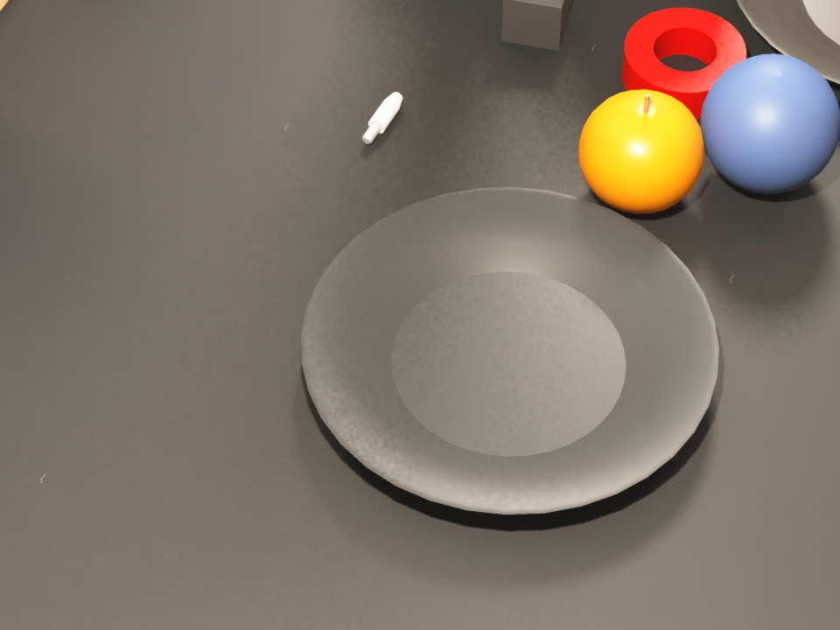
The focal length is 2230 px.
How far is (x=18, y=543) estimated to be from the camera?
95.8 centimetres

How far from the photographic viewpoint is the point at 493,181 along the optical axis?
109.2 cm

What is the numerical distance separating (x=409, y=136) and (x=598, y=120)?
0.108 metres

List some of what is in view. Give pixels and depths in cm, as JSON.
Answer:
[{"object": "plate", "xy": [509, 350], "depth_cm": 102.0}]

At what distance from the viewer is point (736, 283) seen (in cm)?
105.1

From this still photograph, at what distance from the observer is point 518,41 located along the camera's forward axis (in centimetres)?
115.1

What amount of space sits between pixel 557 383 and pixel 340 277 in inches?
4.42

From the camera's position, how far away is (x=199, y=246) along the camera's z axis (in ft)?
3.494

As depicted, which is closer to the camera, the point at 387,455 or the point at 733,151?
the point at 387,455

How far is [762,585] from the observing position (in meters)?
0.945

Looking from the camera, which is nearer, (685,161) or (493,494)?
(493,494)

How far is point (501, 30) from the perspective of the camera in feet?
3.804

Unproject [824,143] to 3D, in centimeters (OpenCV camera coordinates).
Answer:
(19.0, -8.1, 104.8)

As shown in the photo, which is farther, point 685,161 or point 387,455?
point 685,161

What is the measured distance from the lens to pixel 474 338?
1.025 metres

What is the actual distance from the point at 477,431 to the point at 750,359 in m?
0.133

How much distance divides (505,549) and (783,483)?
0.128 meters

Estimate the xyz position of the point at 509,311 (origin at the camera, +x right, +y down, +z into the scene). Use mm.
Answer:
(42, -1, 1034)
